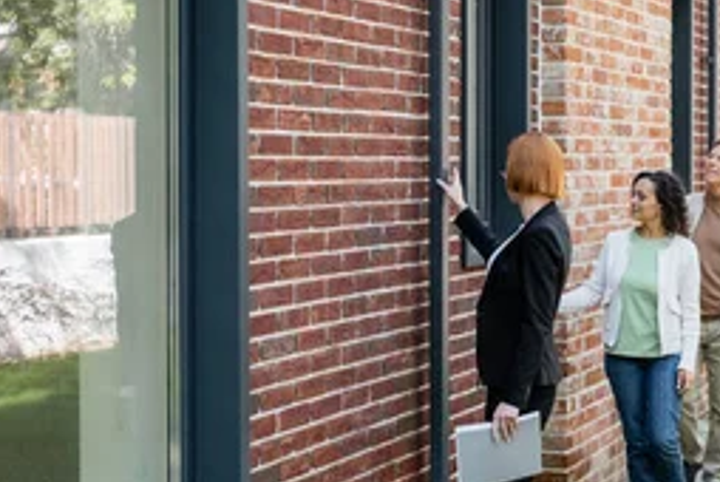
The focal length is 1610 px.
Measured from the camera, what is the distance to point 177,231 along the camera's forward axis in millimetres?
5069

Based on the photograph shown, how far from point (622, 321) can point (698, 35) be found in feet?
15.2

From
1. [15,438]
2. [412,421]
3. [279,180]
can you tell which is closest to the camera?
[15,438]

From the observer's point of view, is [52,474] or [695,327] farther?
[695,327]

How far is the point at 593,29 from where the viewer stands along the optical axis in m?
7.94

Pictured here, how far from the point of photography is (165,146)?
505 cm

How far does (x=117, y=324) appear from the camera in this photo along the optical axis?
4.86m

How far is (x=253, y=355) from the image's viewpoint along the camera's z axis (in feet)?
17.0

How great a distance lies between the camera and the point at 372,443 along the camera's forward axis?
6.02m

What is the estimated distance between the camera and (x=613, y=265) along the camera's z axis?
7.19m

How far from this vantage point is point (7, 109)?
441cm

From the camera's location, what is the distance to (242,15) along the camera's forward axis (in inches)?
198

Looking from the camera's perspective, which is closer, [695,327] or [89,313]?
[89,313]

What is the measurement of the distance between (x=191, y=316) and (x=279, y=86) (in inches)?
31.9

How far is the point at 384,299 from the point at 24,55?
6.81 feet

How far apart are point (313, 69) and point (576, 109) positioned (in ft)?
8.09

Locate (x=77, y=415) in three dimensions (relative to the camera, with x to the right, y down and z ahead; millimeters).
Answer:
(-797, 495, 4708)

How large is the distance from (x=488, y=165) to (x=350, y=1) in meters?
1.94

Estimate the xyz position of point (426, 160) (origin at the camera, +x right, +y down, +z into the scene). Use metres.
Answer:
(0.27, -0.33, 6.55)

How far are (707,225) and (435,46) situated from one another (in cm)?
248

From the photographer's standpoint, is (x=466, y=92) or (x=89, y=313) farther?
(x=466, y=92)

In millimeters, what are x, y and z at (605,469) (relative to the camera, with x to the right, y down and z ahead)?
(1291, 1204, 8454)

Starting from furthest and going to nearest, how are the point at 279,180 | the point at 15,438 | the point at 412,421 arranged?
the point at 412,421 > the point at 279,180 > the point at 15,438
